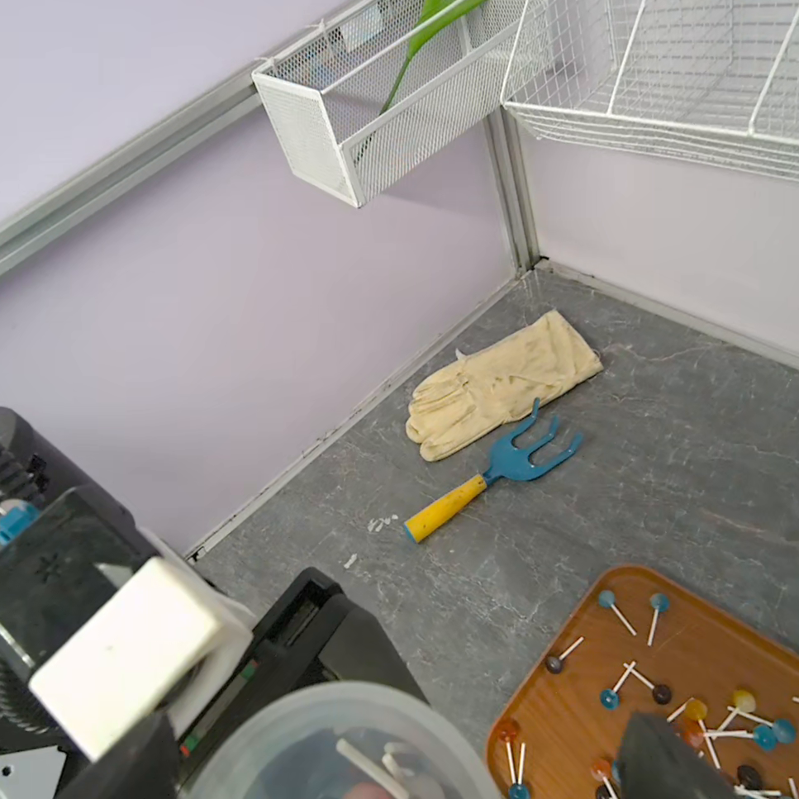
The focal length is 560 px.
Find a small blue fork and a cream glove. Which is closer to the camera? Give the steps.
Small blue fork: pixel (513, 463), depth ≈ 62.9 cm
Cream glove: pixel (485, 392), depth ≈ 70.9 cm
Depths: 62.9 < 70.9
Answer: small blue fork
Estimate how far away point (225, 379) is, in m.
0.69
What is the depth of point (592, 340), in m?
0.71
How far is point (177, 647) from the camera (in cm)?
10.7
